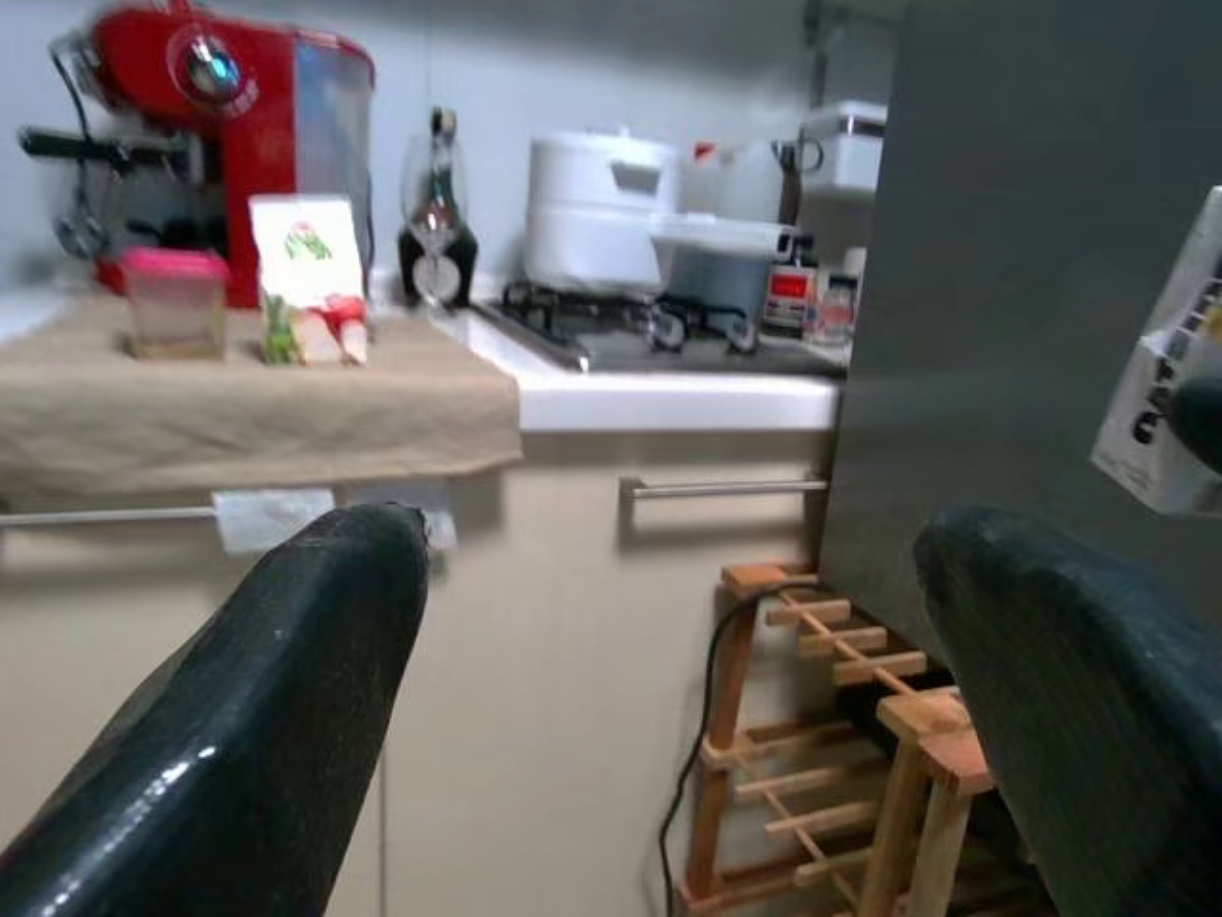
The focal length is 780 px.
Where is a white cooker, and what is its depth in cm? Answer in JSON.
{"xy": [608, 228], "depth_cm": 87.7}
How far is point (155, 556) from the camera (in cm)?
52.0
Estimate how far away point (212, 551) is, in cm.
53.1
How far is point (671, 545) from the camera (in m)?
0.676
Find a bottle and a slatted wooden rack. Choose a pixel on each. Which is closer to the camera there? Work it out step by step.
Bottle: pixel (440, 247), depth ~ 90.9 cm
Slatted wooden rack: pixel (940, 753), depth ~ 46.5 cm
Depths: 46.5 < 90.9
Closer: slatted wooden rack
